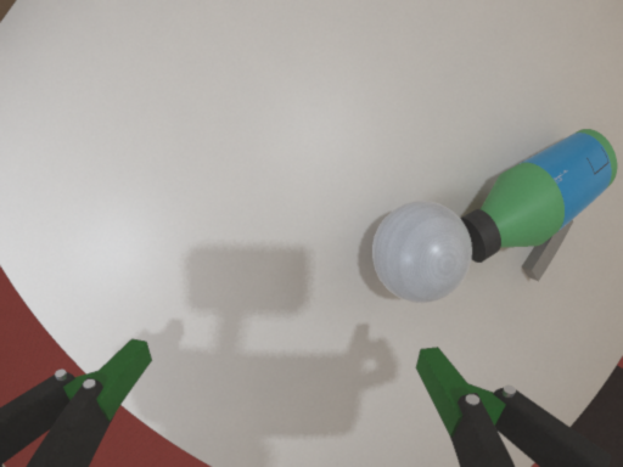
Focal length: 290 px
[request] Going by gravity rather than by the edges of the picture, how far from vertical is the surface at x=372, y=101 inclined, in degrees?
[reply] 90 deg
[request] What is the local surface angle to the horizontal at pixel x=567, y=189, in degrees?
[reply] 12 deg
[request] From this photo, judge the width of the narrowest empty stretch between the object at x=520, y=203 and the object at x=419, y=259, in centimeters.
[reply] 0.5 cm
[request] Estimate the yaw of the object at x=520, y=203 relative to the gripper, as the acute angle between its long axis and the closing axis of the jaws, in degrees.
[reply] 25 deg
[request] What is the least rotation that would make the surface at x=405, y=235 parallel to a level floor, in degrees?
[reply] 52 deg
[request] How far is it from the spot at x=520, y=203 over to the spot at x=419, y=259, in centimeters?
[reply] 7.8 cm
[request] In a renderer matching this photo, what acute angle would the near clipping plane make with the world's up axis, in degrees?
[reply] 81 deg
